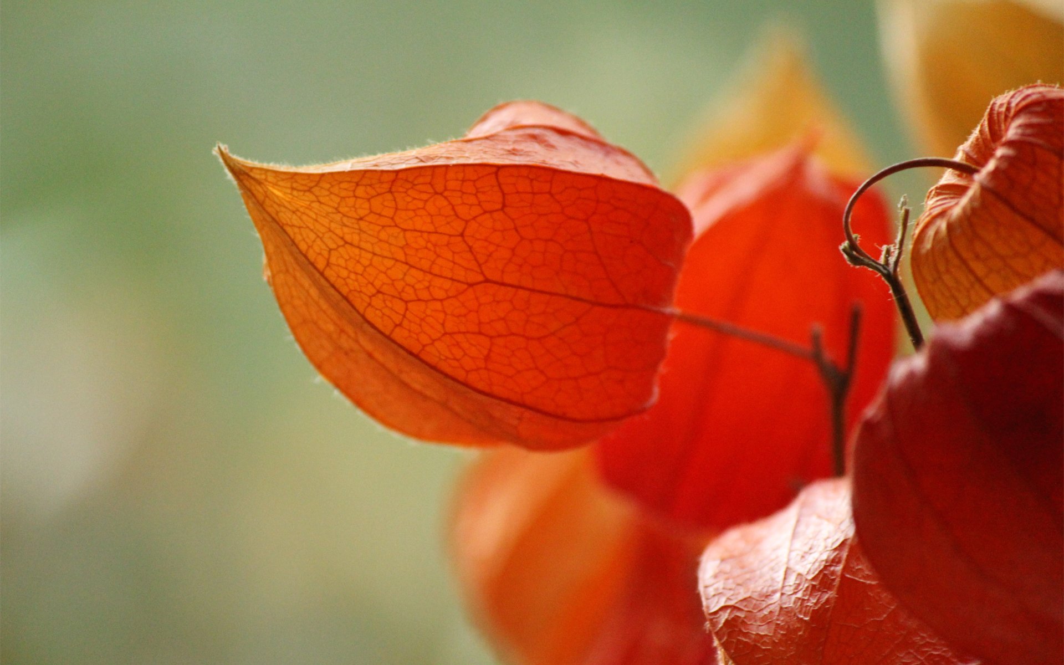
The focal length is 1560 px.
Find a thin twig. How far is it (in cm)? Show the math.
Position in the image: (813, 356)
Endpoints: (668, 311), (845, 398)
Span in the image = √((845 - 668)² + (398 - 311)²) = 197 px
Real span ≈ 2.4 cm
Distance from the camera = focal length · real span / span in the image = 1560 · 2.4 / 197 = 19.0 cm
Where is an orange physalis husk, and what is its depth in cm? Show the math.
Position in the image: (480, 278)
Endpoints: (266, 252), (668, 303)
Span in the image = √((668 - 266)² + (303 - 252)²) = 405 px
Real span ≈ 4.2 cm
Distance from the camera = focal length · real span / span in the image = 1560 · 4.2 / 405 = 16.2 cm
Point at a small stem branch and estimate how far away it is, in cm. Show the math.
Position in the image: (899, 243)
Endpoints: (904, 162), (914, 347)
Span in the image = √((914 - 904)² + (347 - 162)²) = 185 px
Real span ≈ 1.8 cm
Distance from the camera = focal length · real span / span in the image = 1560 · 1.8 / 185 = 15.2 cm
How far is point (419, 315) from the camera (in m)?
0.161
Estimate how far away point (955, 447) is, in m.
0.134
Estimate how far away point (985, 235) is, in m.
0.145
